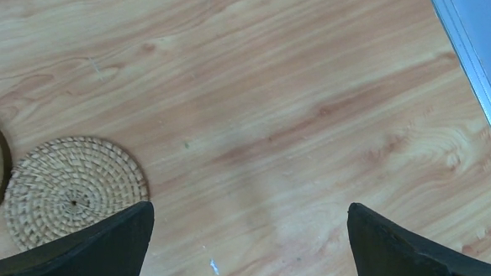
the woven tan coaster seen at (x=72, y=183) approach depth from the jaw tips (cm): 7.7
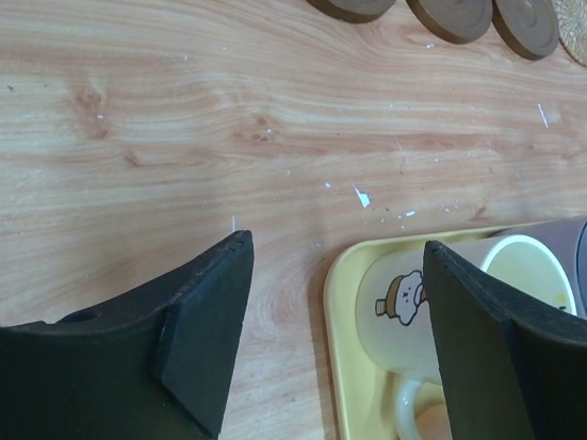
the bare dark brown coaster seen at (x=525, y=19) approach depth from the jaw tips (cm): 34.1
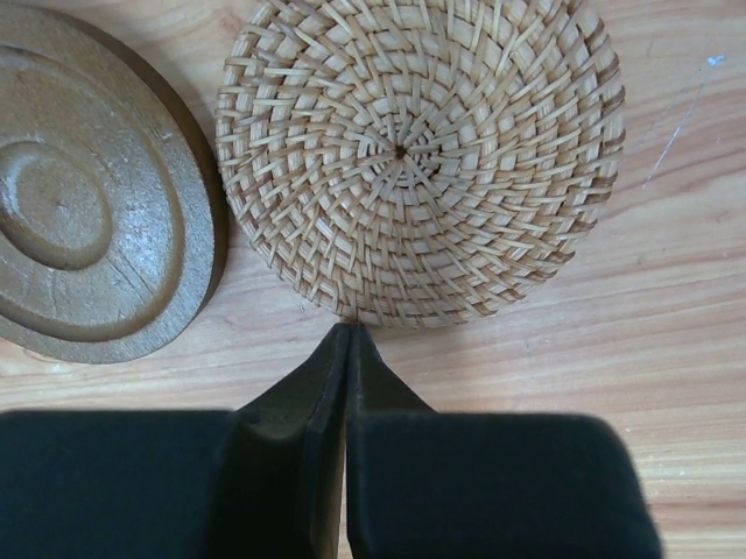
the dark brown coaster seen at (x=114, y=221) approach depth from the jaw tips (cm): 1.9
